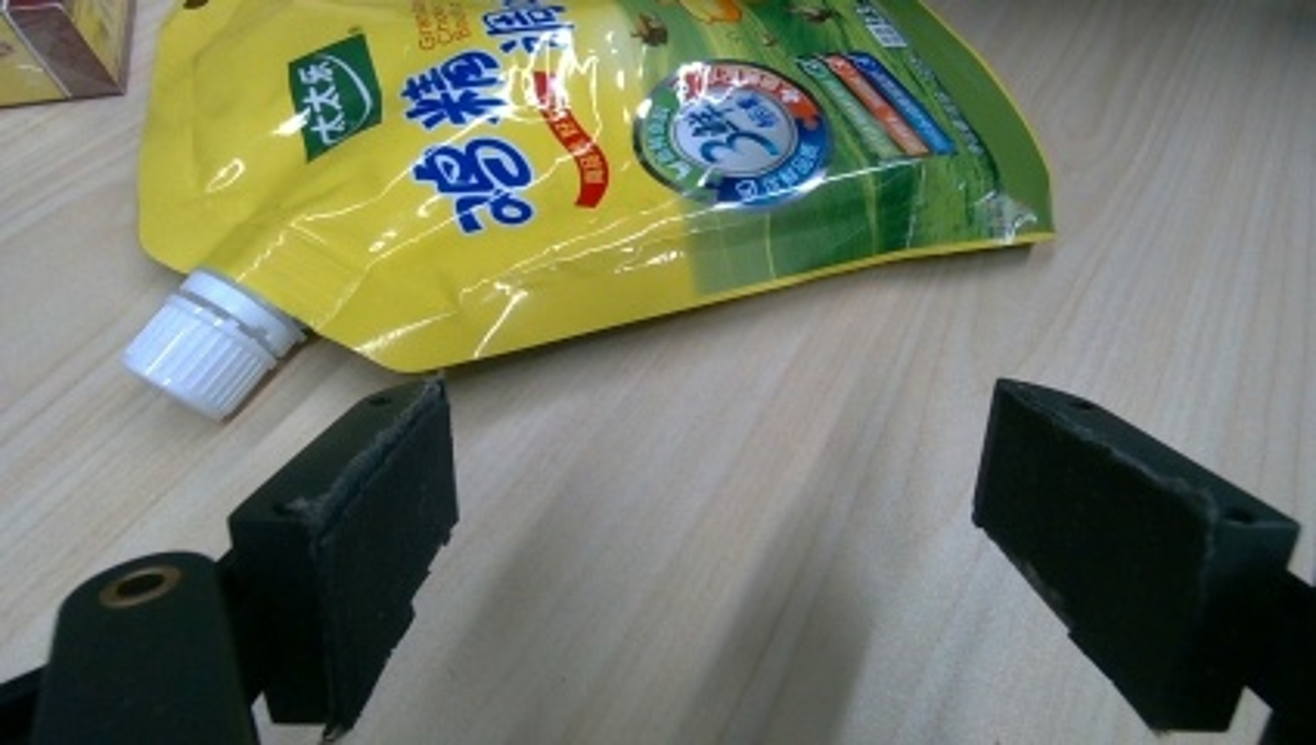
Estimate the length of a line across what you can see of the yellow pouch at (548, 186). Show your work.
Actual size ≈ 20.4 cm
Edge pixels: (141, 186), (1047, 186)
Size in the image = 1047 − 141 = 906 px
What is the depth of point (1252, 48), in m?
0.215
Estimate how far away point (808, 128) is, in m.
0.146
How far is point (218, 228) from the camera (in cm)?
13.9
